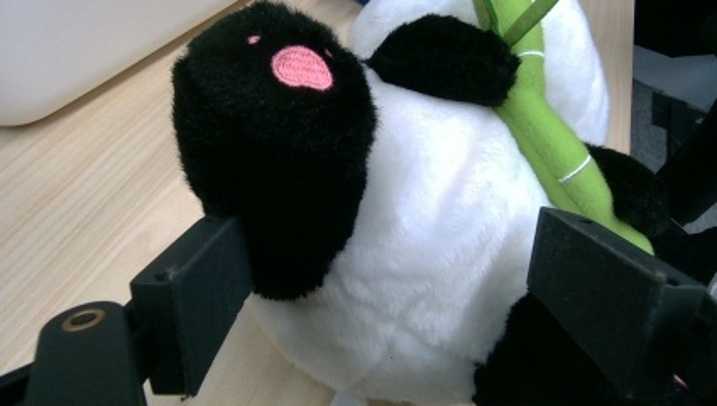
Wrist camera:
the bamboo at x=541, y=144 depth (from camera) ... 107 millimetres.
distance between the bamboo at x=541, y=144 and the black leg at x=279, y=170 ... 76 millimetres.
3D distance between pixel x=655, y=244 and pixel x=318, y=225 ... 383 millimetres.
depth at the black leg at x=279, y=170 ... 90 millimetres.
range to pixel x=53, y=107 ... 224 millimetres.
